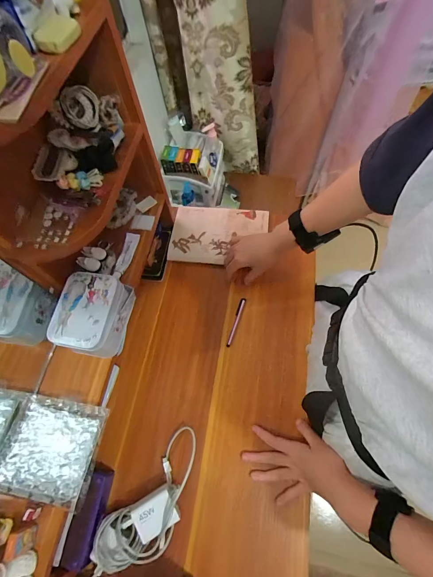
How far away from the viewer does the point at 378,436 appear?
0.967 ft

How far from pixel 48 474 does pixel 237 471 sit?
26.3 centimetres

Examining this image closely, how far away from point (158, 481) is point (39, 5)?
59.9 cm

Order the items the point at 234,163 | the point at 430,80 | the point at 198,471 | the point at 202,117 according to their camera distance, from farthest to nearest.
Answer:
the point at 430,80, the point at 234,163, the point at 202,117, the point at 198,471

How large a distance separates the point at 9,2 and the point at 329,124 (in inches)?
45.23

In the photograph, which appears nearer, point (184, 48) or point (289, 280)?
point (289, 280)

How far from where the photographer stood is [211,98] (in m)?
0.81

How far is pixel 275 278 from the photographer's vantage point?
56.0 centimetres

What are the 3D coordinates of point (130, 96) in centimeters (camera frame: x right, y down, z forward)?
(-12.3, -27.4, 40.7)

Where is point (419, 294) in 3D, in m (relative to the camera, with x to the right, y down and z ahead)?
(0.162, 0.005, 0.229)

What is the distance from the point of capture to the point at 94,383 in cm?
41.5

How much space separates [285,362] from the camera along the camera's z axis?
51.7 centimetres

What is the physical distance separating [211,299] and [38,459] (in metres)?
0.37

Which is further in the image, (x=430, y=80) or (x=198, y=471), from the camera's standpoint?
(x=430, y=80)

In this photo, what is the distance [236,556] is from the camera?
0.41 metres

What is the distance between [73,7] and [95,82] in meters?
0.13

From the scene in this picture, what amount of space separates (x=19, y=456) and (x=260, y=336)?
1.291 ft

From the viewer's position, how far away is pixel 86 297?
15.64 inches

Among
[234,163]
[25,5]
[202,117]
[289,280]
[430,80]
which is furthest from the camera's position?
[430,80]

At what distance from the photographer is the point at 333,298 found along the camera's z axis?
1.385 feet

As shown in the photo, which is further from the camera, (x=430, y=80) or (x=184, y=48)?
(x=430, y=80)

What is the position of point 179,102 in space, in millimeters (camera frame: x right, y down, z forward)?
(-119, -600, 921)

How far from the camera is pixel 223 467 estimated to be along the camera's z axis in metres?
0.45
